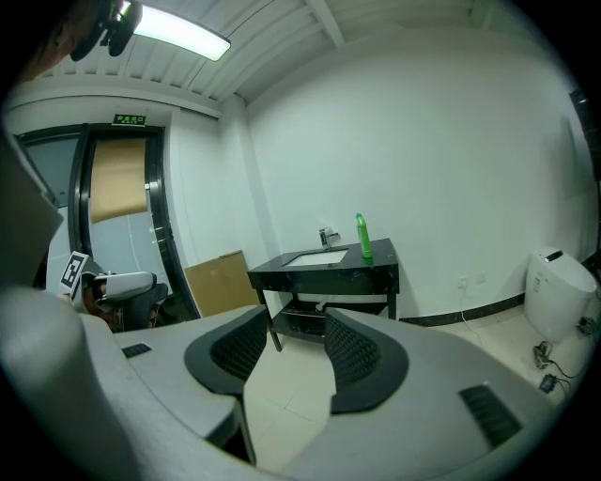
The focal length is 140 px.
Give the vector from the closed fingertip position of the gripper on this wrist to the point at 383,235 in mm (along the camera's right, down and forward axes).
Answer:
(634, -82, 840)

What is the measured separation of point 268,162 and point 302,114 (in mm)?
569

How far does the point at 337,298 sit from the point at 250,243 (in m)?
0.968

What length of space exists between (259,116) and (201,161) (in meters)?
0.786

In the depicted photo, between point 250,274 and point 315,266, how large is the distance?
52.8cm

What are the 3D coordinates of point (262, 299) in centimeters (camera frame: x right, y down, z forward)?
(-28.1, 47.5, 105.6)

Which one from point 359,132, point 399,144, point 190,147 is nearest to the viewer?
point 399,144

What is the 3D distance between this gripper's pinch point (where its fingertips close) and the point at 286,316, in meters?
1.217

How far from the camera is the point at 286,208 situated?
1313mm

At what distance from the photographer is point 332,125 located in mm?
943

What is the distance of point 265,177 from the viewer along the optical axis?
53.66 inches

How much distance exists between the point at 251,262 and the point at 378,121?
1668 mm

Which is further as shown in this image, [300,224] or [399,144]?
[300,224]

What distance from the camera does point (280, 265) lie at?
1.001 m

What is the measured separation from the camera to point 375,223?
0.963m

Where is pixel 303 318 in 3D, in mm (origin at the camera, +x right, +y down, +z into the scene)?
(47, 643, 1055)

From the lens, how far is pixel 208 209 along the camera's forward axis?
118.9cm

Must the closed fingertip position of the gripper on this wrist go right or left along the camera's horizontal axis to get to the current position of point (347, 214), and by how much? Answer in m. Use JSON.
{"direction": "right", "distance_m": 0.393}

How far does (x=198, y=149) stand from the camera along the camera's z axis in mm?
1125

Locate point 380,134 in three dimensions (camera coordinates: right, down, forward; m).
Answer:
(0.592, -0.748, 0.794)

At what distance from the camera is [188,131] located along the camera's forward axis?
1.021m

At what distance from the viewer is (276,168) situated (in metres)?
1.276

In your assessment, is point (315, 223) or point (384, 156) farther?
point (315, 223)

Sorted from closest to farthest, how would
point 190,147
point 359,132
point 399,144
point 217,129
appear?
1. point 399,144
2. point 359,132
3. point 190,147
4. point 217,129

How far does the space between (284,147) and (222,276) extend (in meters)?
1.329

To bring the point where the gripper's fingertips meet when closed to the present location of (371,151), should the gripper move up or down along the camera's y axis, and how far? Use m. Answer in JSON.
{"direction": "up", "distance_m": 0.684}

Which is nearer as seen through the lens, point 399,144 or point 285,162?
point 399,144
